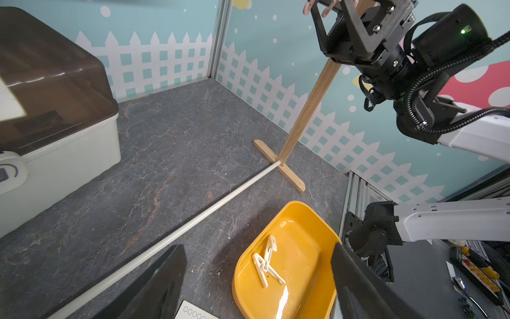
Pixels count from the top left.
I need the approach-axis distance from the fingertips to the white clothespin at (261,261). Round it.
around 17 cm

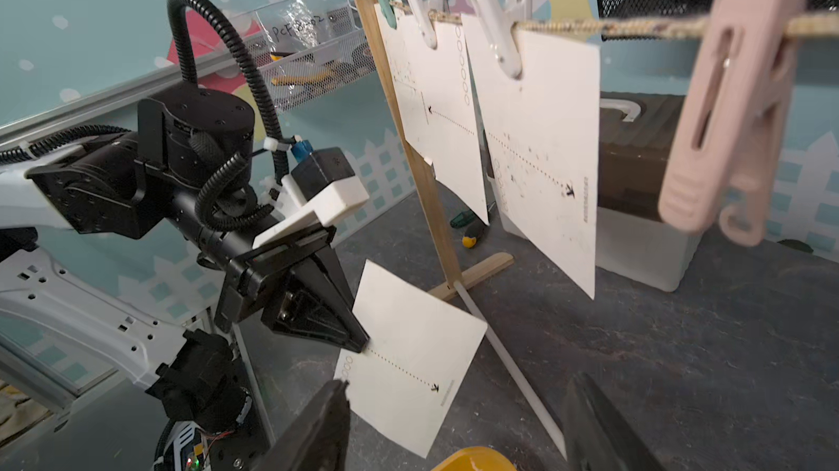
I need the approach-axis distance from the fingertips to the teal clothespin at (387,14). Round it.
around 28 cm

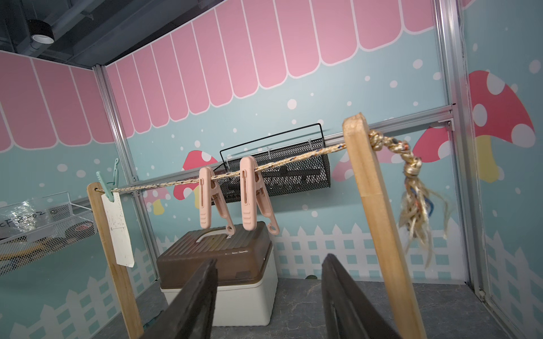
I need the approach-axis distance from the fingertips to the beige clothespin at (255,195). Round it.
around 7 cm

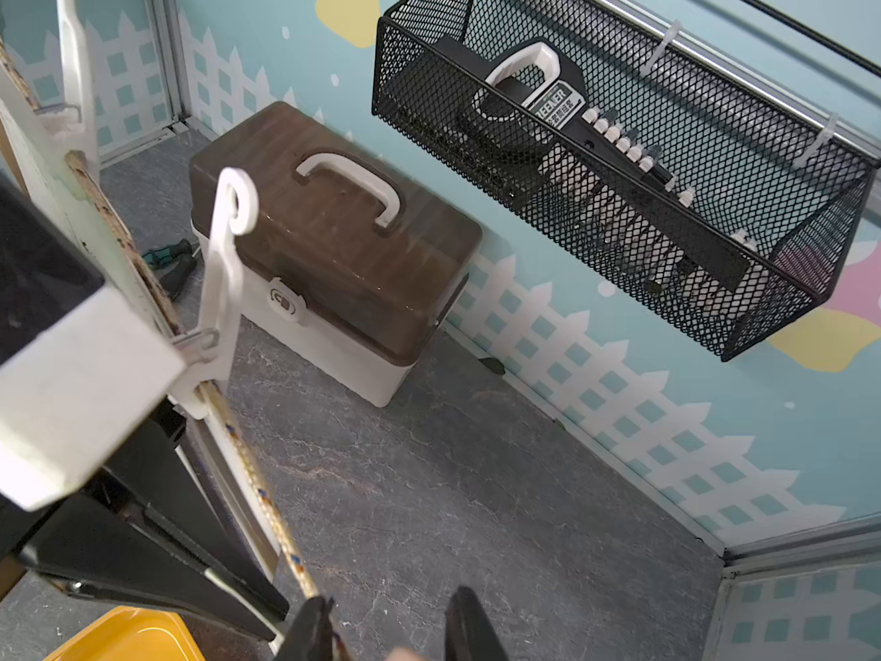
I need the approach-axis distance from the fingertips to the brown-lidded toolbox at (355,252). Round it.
around 42 cm

